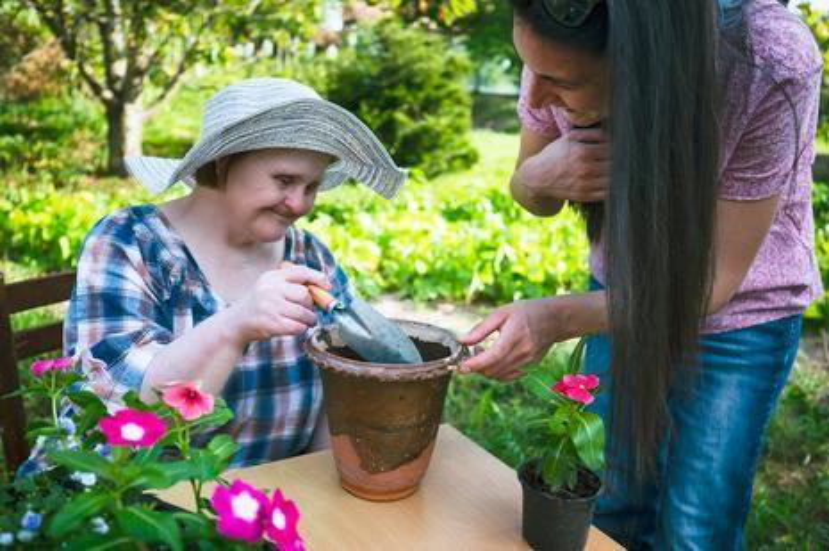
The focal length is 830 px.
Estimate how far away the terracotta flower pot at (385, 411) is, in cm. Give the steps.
Endpoints: (395, 319), (394, 500)
Real span ~ 29.2 cm
Span in pixels = sqrt((395 - 394)**2 + (500 - 319)**2) = 181 px
Depth = focal length * real span / span in pixels = 830 * 29.2 / 181 = 133.9 cm
